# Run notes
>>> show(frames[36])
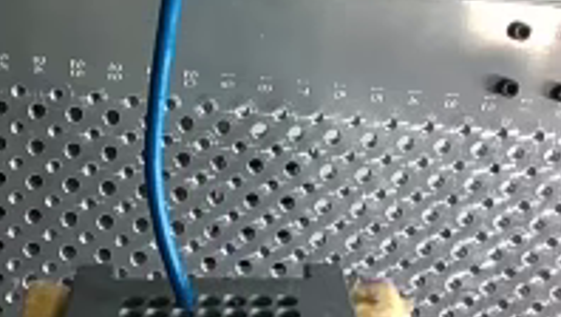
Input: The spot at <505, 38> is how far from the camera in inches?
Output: 18.1 in
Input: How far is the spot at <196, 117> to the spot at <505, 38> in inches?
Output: 6.5 in
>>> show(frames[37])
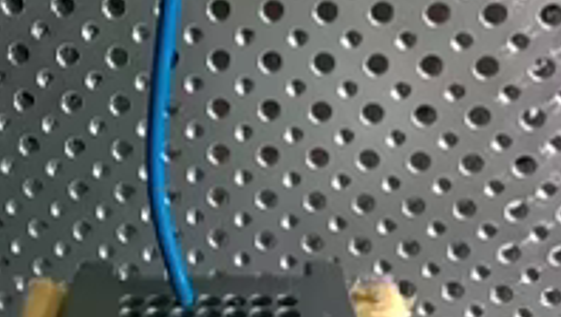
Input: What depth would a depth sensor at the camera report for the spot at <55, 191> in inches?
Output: 13.9 in
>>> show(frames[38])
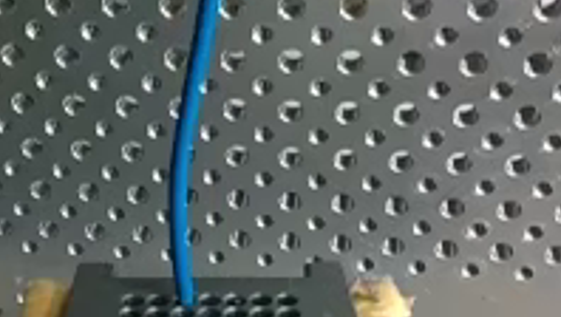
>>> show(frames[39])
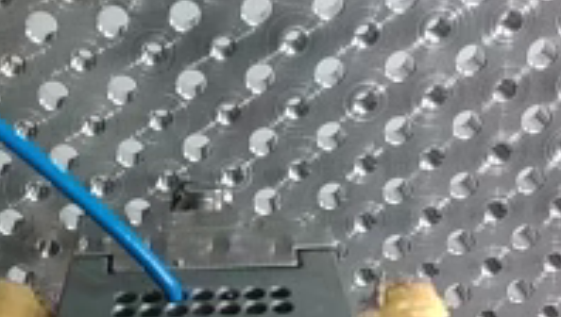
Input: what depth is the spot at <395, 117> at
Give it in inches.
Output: 10.0 in
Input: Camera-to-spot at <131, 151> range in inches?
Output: 9.8 in
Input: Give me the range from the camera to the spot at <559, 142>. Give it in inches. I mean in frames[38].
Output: 12.1 in
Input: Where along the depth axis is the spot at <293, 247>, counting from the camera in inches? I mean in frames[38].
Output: 13.4 in
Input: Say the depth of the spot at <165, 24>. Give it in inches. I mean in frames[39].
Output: 9.2 in
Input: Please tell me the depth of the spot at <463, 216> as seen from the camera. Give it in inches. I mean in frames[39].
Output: 10.6 in
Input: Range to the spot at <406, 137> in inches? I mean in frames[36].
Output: 18.6 in
